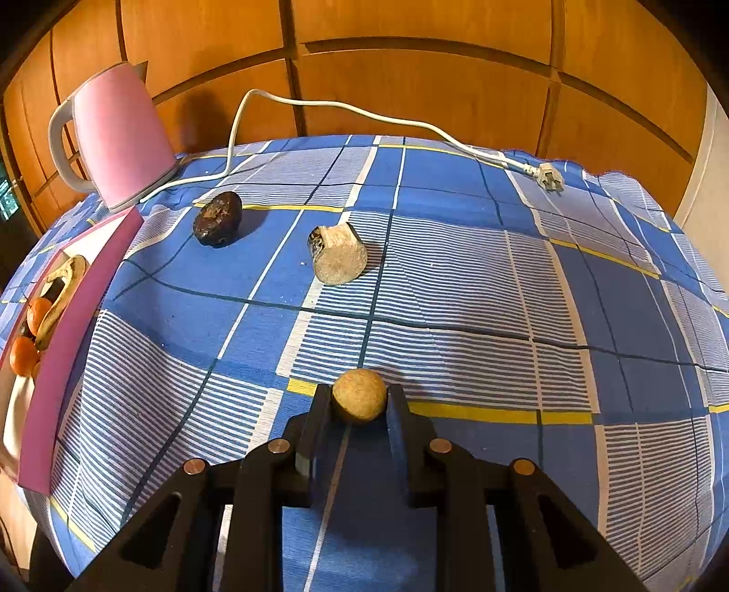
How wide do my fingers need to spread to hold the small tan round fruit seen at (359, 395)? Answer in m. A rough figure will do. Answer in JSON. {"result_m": 0.02}
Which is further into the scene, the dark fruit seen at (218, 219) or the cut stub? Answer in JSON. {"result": "dark fruit"}
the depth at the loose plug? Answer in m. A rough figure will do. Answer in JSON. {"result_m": 0.24}
